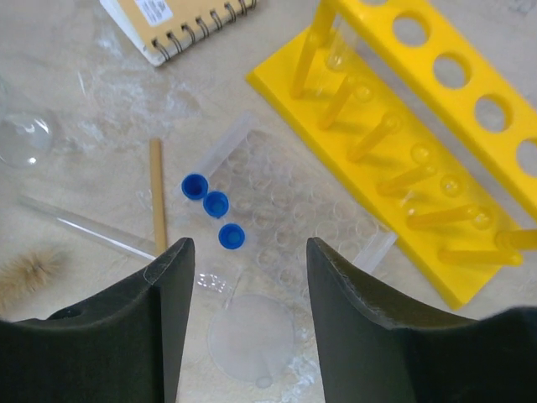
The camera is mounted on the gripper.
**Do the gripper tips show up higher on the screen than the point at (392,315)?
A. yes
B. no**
A

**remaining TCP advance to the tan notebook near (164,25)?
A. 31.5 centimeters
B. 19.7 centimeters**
B

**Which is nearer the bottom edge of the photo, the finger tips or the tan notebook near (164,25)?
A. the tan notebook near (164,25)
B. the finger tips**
B

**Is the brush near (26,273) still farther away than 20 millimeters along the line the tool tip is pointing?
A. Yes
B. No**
A

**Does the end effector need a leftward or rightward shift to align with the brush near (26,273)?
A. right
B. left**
B

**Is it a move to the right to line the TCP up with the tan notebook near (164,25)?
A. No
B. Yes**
A

